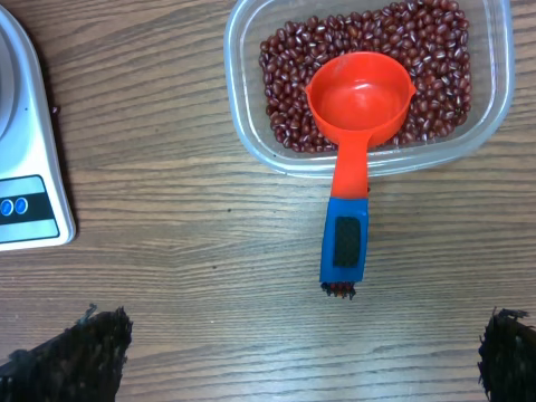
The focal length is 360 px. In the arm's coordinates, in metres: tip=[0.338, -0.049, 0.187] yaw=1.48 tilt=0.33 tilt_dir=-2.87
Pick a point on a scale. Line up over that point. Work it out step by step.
Scale: at (13, 212)
Where the gripper would land: (332, 244)
Gap right in the picture ≈ -0.280 m
Gap up in the picture ≈ -0.004 m
Picture right, in the arm's axes = (cos(yaw), sin(yaw)) = (cos(1.48), sin(1.48)) = (0.091, 0.996)
Picture up, in the arm's axes = (-sin(yaw), cos(yaw)) = (-0.996, 0.091)
Move = gap right × picture right + gap up × picture up = -0.280 × (0.091, 0.996) + (-0.004) × (-0.996, 0.091) = (-0.021, -0.279) m
Target = tip + move = (0.338, -0.049) + (-0.021, -0.279) = (0.317, -0.328) m
Distance to move = √((-0.021)² + (-0.279)²) = 0.280 m
Already lined up (within 0.02 m)? 0.280 ≥ 0.02, so no
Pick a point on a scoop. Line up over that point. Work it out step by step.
Scoop: at (361, 89)
Where the gripper would land: (332, 244)
Gap right in the picture ≈ 0.014 m
Gap up in the picture ≈ 0.091 m
Picture right, in the arm's axes = (cos(yaw), sin(yaw)) = (cos(1.48), sin(1.48)) = (0.091, 0.996)
Picture up, in the arm's axes = (-sin(yaw), cos(yaw)) = (-0.996, 0.091)
Move = gap right × picture right + gap up × picture up = 0.014 × (0.091, 0.996) + 0.091 × (-0.996, 0.091) = (-0.089, 0.022) m
Target = tip + move = (0.338, -0.049) + (-0.089, 0.022) = (0.249, -0.027) m
Distance to move = √((-0.089)² + 0.022²) = 0.092 m
Already lined up (within 0.02 m)? 0.092 ≥ 0.02, so no
